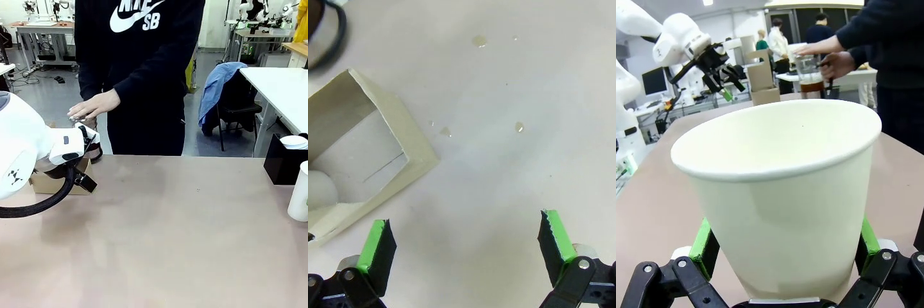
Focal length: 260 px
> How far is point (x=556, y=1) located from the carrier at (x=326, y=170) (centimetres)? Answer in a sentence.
The segment joining point (x=556, y=1) and the carrier at (x=326, y=170) has a length of 31.5 centimetres.
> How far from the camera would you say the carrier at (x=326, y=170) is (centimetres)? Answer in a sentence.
The z-distance from the camera to the carrier at (x=326, y=170) is 26.3 centimetres.
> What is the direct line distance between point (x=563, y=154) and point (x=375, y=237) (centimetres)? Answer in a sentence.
Taking depth into account, point (x=563, y=154) and point (x=375, y=237) are 18.0 centimetres apart.
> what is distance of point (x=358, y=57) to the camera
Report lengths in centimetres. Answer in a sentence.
The depth of point (x=358, y=57) is 26.7 centimetres.
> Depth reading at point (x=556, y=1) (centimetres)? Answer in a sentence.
Point (x=556, y=1) appears at a camera distance of 23.7 centimetres.
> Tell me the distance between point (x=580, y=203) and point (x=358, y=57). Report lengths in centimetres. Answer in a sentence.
Point (x=580, y=203) and point (x=358, y=57) sit about 27.9 centimetres from each other.
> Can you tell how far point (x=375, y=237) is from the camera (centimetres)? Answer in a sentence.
From the lens, point (x=375, y=237) is about 12.1 centimetres away.
